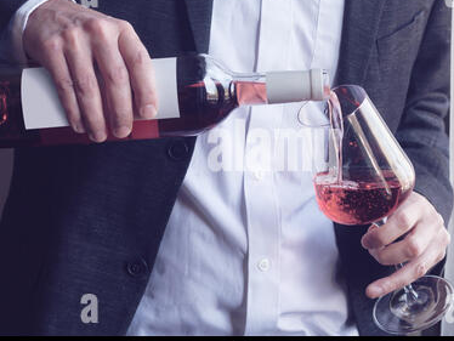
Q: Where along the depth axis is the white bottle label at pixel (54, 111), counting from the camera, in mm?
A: Around 714 mm.
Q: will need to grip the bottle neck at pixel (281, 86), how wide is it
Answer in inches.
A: Around 1.0 in.
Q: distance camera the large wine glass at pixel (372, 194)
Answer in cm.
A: Around 80.9 cm.
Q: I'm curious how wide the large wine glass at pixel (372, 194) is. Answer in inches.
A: Around 3.4 in.
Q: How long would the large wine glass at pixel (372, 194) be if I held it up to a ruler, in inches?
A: Around 9.3 in.
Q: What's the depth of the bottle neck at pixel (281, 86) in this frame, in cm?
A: Around 71.3 cm.
